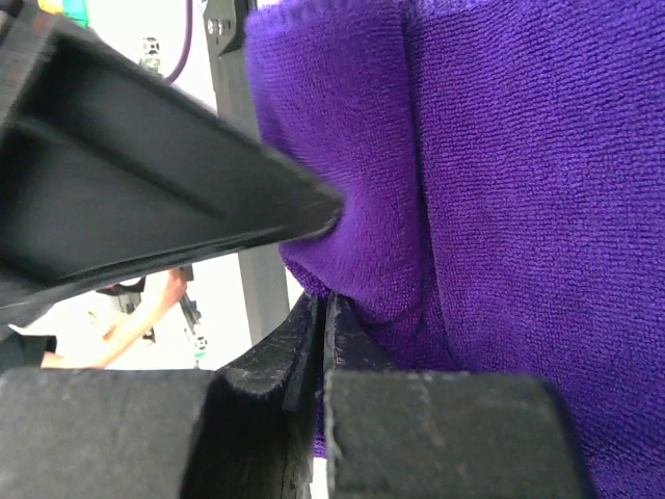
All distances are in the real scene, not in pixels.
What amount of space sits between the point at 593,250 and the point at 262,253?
265mm

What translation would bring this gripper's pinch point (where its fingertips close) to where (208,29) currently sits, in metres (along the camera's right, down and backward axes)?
(-0.105, -0.200, -0.189)

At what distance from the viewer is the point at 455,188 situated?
11.5cm

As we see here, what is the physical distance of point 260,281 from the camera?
1.139 ft

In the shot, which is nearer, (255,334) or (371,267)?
(371,267)

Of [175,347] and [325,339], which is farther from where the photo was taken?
[175,347]

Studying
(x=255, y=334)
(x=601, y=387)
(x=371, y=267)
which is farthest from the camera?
(x=255, y=334)

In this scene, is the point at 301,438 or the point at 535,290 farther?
the point at 535,290

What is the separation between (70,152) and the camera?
9.9cm

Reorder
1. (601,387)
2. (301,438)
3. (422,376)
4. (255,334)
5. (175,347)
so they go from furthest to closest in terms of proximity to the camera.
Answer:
(175,347)
(255,334)
(601,387)
(301,438)
(422,376)

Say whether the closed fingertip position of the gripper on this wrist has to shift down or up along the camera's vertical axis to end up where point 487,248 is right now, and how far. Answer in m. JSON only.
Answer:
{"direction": "up", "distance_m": 0.018}

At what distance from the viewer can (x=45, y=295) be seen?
0.325ft

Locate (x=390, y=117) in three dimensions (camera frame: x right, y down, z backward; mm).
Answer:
(13, -35, -109)

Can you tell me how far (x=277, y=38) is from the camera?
105mm

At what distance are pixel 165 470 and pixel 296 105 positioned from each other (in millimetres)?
98

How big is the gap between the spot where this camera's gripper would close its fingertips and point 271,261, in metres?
0.168

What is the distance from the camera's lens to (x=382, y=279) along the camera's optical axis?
0.124 m

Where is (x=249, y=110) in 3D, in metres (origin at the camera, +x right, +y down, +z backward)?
(-0.065, -0.098, -0.293)

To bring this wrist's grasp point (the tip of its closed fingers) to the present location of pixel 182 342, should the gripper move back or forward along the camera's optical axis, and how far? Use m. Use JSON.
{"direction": "forward", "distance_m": 0.764}

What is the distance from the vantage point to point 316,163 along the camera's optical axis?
0.117 metres

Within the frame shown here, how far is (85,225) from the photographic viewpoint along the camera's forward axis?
10.4 centimetres

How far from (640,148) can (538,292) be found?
0.133 feet

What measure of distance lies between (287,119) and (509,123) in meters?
0.059

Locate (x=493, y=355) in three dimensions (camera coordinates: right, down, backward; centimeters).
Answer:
(4.5, 3.2, -12.1)

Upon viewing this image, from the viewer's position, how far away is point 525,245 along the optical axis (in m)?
0.103

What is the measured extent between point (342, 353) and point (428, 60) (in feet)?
0.259

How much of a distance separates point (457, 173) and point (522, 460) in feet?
0.306
